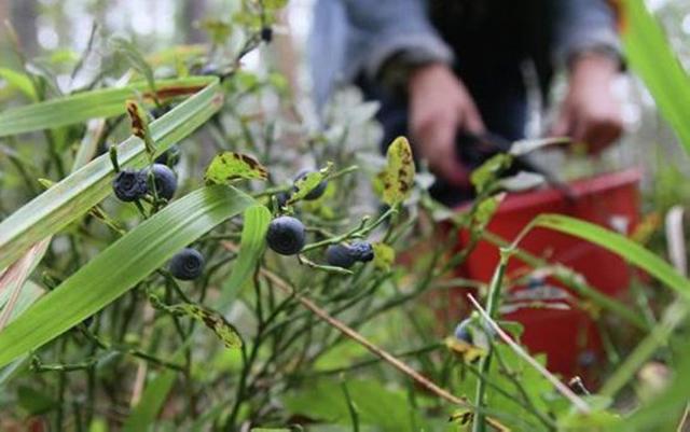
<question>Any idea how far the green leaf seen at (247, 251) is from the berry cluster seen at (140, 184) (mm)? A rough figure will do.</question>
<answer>32</answer>
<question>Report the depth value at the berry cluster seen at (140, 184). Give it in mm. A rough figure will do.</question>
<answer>290</answer>
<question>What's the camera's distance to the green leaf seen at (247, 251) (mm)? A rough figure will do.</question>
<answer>307</answer>
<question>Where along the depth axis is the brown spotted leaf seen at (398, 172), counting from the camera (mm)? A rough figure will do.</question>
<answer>326</answer>
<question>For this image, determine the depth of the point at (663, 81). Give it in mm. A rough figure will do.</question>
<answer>264</answer>
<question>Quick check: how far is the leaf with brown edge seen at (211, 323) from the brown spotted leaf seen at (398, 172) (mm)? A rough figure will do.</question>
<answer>64</answer>
